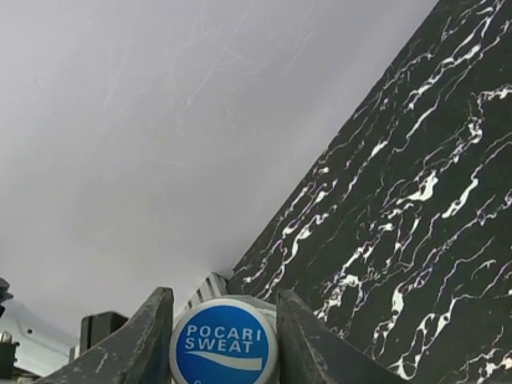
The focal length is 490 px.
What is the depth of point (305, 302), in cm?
65.1
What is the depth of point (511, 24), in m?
0.572
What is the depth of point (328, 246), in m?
0.663
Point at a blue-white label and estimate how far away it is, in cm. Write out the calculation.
Position in the image: (223, 342)
Edge pixels: (182, 331), (262, 371)
Size in pixels = √((262 - 182)² + (371 - 331)²) = 89 px
Physical size ≈ 2.3 cm
Distance from the camera = focal length · physical size / size in pixels = 490 · 2.3 / 89 = 12.7 cm
